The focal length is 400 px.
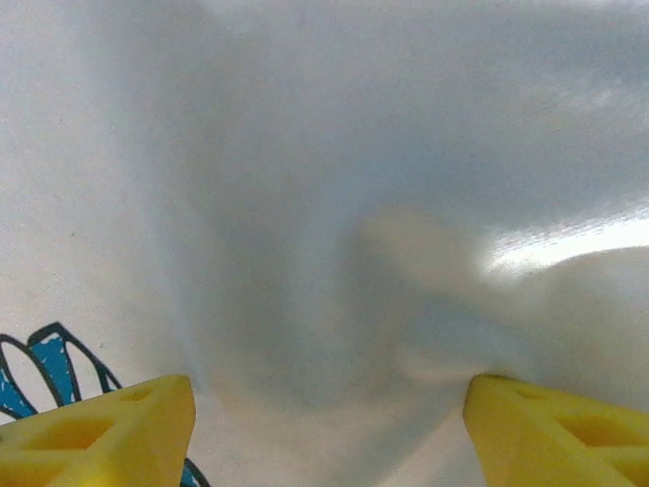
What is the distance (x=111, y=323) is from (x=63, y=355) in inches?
0.76

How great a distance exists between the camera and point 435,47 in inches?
2.95

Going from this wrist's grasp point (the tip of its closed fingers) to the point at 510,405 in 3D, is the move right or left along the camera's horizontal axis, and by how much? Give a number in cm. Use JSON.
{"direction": "right", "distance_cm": 3.3}

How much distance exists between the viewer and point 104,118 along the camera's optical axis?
87mm

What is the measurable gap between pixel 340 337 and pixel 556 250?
50 millimetres

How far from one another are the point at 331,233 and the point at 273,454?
62 mm

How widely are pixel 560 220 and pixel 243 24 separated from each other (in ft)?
0.25

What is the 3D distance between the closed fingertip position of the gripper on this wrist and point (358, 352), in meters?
0.01

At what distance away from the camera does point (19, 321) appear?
0.11 metres

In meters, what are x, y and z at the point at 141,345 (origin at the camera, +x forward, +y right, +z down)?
(0.102, -0.048, 0.025)

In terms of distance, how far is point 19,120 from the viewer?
90mm

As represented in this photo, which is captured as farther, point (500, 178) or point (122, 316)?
point (122, 316)

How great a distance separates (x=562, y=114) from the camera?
2.96 inches

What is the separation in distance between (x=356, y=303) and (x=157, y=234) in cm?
4.9

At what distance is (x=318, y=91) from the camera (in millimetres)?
80

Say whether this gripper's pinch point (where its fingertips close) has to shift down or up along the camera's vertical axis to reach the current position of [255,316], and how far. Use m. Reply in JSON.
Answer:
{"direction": "up", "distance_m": 0.018}

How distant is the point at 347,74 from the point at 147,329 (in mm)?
77

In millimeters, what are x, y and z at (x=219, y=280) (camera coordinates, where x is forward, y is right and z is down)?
(94, -25, 8)

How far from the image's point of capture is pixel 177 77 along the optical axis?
8.3 cm

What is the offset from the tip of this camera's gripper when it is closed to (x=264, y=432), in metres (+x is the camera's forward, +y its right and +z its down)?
(0.011, -0.018, 0.014)

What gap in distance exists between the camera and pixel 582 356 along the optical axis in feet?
0.29

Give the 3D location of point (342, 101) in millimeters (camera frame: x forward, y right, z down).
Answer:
(80, 3, -29)

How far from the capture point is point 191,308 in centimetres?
9.7
